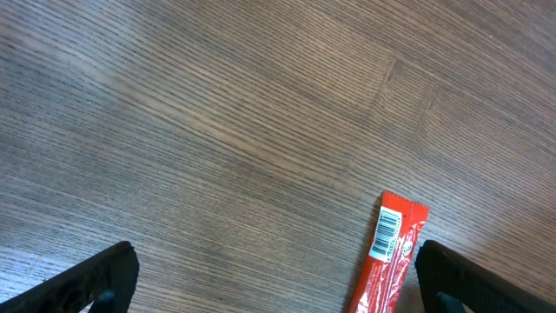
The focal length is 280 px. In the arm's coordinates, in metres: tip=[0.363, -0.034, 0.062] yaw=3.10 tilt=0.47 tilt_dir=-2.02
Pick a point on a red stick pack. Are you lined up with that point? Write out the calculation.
Red stick pack: at (402, 217)
Where the gripper would land: (253, 210)
Offset right in the picture ≈ 0.097 m
Offset up in the picture ≈ -0.007 m
Picture right, in the arm's axes = (cos(yaw), sin(yaw)) = (cos(3.10), sin(3.10)) = (-0.999, 0.042)
Picture up, in the arm's axes = (-sin(yaw), cos(yaw)) = (-0.042, -0.999)
Move = offset right × picture right + offset up × picture up = 0.097 × (-0.999, 0.042) + (-0.007) × (-0.042, -0.999) = (-0.097, 0.011) m
Goal = tip + move = (0.363, -0.034) + (-0.097, 0.011) = (0.266, -0.023) m
Distance to move = √((-0.097)² + 0.011²) = 0.098 m
Lined up (within 0.02 m)? 0.098 ≥ 0.02, so no
